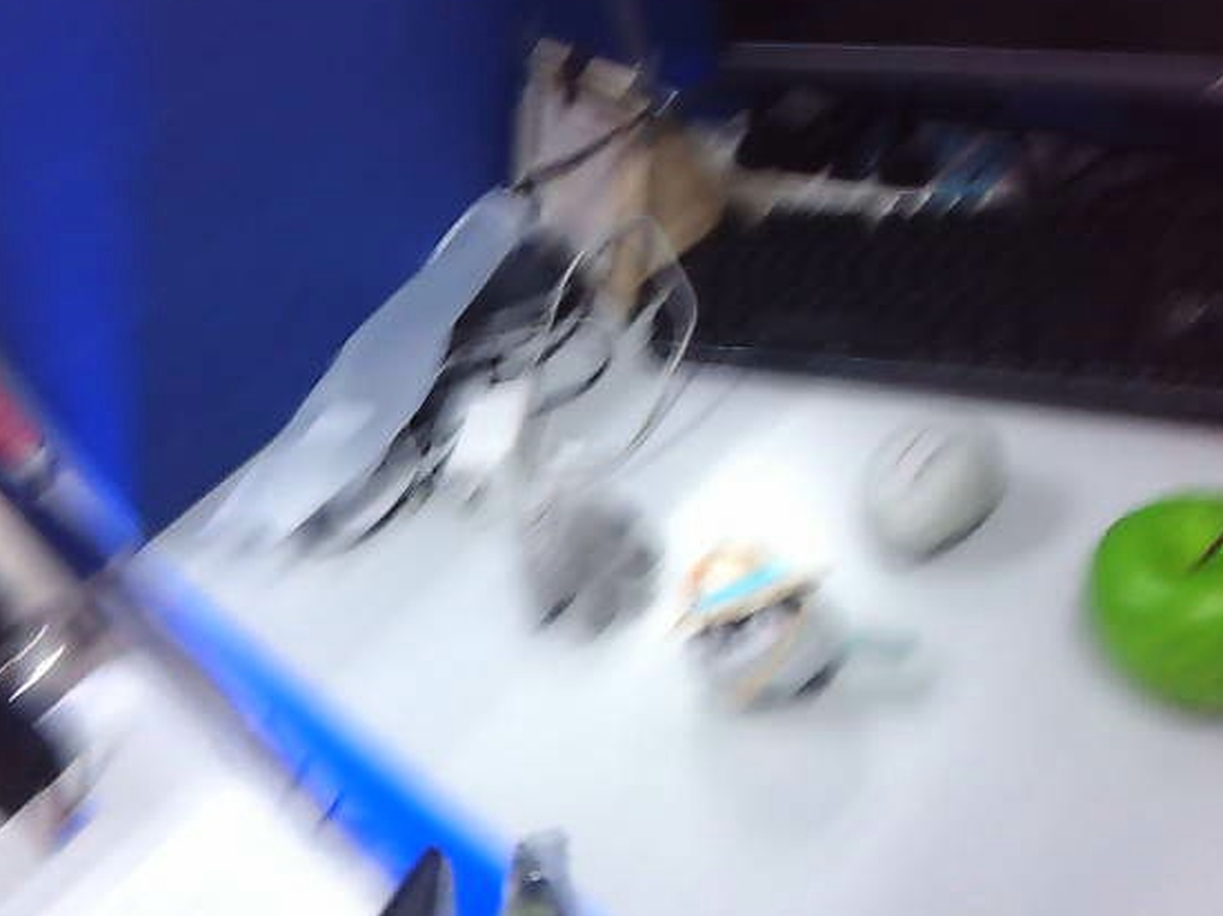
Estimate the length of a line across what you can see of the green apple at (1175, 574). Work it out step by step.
True size ≈ 8.3 cm
Opposite edges: (1175, 492), (1175, 708)
Size in pixels = 708 − 492 = 216 px
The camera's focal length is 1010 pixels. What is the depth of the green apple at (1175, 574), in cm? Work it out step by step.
Distance from the camera = focal length × true size / size in pixels = 1010 × 8.3 / 216 = 38.8 cm
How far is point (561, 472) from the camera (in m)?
0.634
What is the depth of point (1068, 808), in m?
0.391
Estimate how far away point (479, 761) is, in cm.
49.4
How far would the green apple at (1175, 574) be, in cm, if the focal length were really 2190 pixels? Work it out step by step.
Distance from the camera = focal length × true size / size in pixels = 2190 × 8.3 / 216 = 84.2 cm
